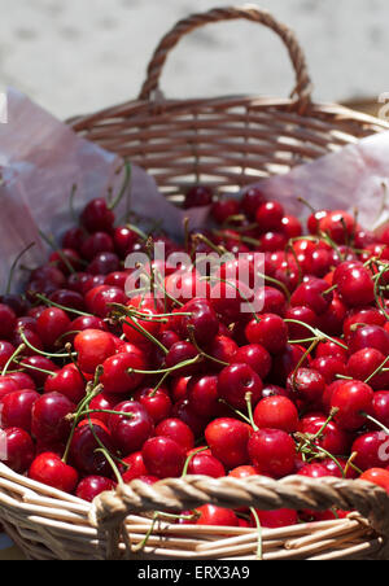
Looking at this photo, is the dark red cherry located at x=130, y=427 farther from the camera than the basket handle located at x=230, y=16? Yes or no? No.
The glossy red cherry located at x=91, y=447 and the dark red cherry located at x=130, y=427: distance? 0.7 in.
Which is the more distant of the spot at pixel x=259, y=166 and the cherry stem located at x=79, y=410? The spot at pixel x=259, y=166.
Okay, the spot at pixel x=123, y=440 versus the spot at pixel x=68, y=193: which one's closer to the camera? The spot at pixel x=123, y=440.
